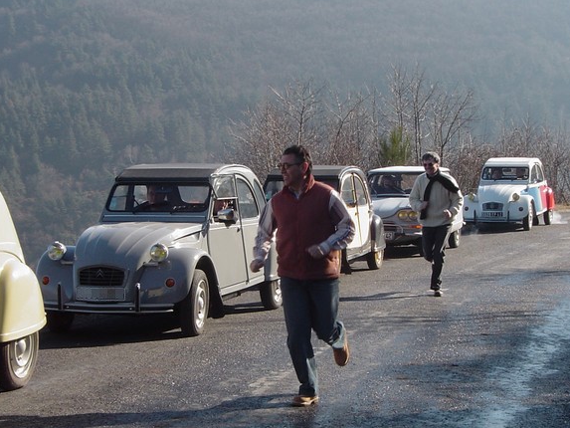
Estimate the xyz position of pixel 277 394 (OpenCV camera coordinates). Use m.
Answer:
(-0.06, 1.35, 7.82)

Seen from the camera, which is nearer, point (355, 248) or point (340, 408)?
point (340, 408)

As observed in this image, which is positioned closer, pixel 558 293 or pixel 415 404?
pixel 415 404

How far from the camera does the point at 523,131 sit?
67733 millimetres

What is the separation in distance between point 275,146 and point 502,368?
26766 mm

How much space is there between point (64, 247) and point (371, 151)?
2672cm

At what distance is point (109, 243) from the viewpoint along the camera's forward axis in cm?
1100

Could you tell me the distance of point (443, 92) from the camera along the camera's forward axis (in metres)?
48.9

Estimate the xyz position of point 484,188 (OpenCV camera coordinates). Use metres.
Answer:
(5.20, -0.66, 27.28)

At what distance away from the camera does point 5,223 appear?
26.8 ft

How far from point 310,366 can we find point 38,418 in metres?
1.91

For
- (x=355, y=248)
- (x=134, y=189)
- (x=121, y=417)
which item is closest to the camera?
(x=121, y=417)

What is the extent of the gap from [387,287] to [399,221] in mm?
5264

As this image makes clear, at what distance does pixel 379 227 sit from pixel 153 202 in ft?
20.5

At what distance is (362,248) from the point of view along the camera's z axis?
56.3ft

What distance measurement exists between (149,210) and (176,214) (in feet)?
1.29

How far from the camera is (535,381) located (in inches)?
329

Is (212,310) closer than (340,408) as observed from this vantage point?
No

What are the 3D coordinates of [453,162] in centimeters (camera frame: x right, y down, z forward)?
(691, -211, 4315)

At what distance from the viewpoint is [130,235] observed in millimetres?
11152

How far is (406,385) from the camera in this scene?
815cm

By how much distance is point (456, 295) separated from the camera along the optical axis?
45.6 ft

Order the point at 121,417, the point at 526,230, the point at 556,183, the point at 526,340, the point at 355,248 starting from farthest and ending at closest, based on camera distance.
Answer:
the point at 556,183
the point at 526,230
the point at 355,248
the point at 526,340
the point at 121,417
